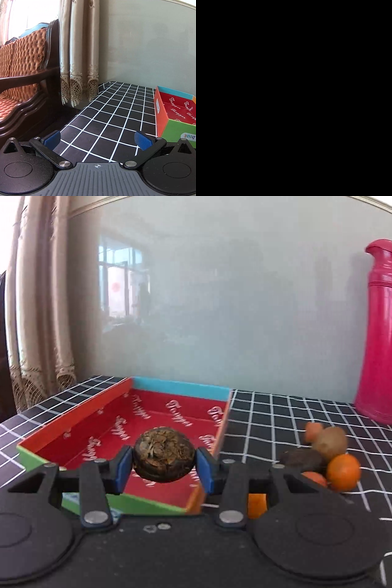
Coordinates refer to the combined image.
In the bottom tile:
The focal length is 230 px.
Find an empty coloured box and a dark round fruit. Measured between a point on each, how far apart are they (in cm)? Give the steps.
Empty coloured box: pixel (95, 425), depth ≈ 30.5 cm
Dark round fruit: pixel (164, 455), depth ≈ 11.5 cm
Gap across the image ≈ 9.5 cm
Depth gap = 30.5 - 11.5 = 19.0 cm
Distance = √(gap across the image² + depth gap²) = √(9.5² + 19.0²) = 21.2 cm
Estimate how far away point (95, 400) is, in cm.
29.9
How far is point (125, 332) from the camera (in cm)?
60.1
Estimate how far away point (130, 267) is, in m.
0.53
